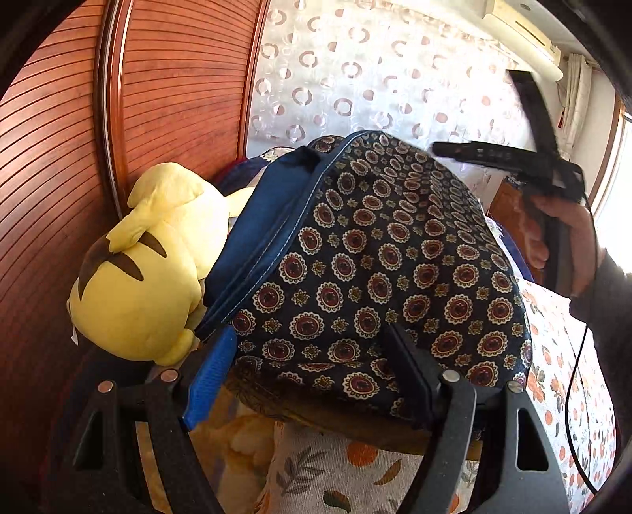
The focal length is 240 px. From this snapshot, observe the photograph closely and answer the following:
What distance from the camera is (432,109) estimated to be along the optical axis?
1.38m

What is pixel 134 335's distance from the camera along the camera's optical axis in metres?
0.26

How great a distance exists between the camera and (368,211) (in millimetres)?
154

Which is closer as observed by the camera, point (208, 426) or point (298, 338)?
point (298, 338)

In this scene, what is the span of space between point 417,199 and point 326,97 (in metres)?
1.74

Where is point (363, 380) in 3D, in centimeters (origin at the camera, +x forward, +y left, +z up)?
(9.3, -2.3, -4.8)

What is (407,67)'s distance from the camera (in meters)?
1.20

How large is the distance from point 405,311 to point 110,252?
0.35 metres

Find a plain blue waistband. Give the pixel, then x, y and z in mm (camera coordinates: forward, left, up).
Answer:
(269, 237), at (117, 19, 14)

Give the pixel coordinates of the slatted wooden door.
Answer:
[59,138]

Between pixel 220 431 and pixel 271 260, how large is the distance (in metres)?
0.33

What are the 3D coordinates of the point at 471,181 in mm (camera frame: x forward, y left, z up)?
(1623, -1352, 702)

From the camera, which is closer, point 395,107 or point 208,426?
point 208,426

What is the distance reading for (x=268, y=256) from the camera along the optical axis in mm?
112

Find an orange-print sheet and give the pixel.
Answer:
[561, 376]

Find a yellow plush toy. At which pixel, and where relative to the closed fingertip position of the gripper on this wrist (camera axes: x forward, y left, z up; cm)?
(146, 269), offset (14.8, 22.0, 3.0)

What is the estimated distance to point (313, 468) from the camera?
0.10m

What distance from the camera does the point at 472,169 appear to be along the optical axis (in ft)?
5.10

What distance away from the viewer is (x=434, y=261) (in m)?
0.14

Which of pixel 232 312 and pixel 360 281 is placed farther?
pixel 360 281

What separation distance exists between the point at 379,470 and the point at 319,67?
6.378ft
